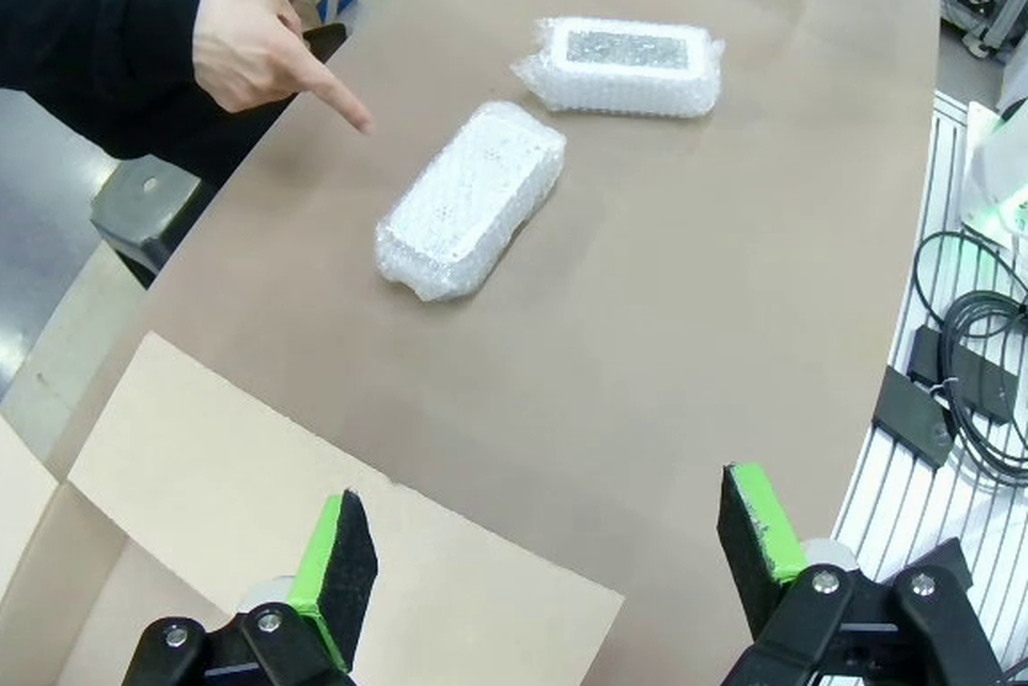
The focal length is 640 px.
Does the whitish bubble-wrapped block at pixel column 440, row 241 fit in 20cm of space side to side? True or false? true
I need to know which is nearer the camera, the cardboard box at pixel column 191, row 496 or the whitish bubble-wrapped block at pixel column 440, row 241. Going with the cardboard box.
